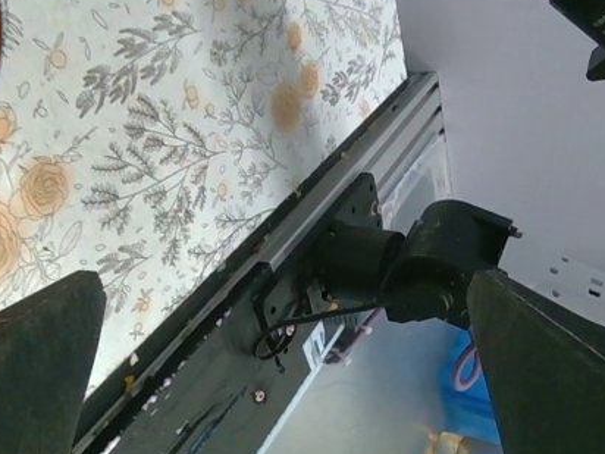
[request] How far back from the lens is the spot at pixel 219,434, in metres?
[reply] 0.444 metres
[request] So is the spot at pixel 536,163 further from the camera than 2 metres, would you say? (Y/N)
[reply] N
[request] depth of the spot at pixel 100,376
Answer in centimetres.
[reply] 35.3 centimetres
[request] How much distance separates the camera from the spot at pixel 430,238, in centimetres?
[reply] 46.2 centimetres
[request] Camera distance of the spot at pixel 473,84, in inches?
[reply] 28.9 inches
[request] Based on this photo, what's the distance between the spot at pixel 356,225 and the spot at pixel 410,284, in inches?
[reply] 5.0 inches
